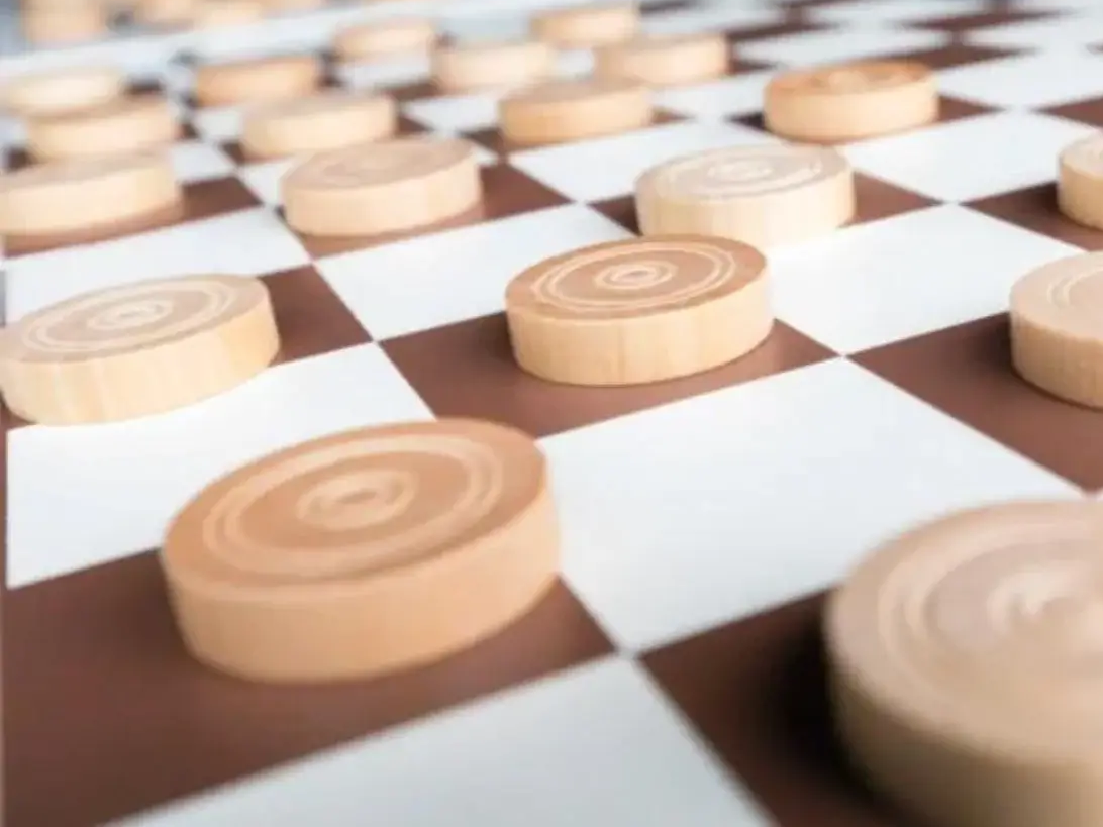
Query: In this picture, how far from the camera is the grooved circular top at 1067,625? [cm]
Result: 13.6 cm
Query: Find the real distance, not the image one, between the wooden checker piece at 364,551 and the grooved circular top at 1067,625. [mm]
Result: 52 mm
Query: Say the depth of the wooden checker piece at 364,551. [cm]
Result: 15.4 cm
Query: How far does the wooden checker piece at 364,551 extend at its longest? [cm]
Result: 2.9 cm
